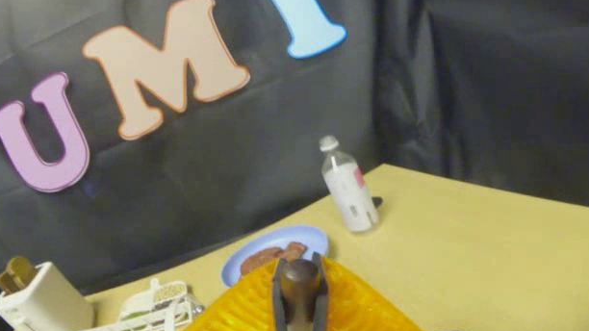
The range from the camera to the point at (x=114, y=318) is 48 cm.
The estimated depth of the point at (x=444, y=34) from the camera is 76 cm.
Between the point at (x=401, y=220) and the point at (x=137, y=106), the more distant from the lens is the point at (x=137, y=106).
From where the picture was taken, the point at (x=511, y=302) is about 25 cm away.
Seen from the camera, the point at (x=500, y=241) lies at a depth of 35 cm.
From the look of it, the point at (x=467, y=322) is 26 cm from the camera.
The point at (x=444, y=34) and the point at (x=114, y=318) are 114 cm apart.
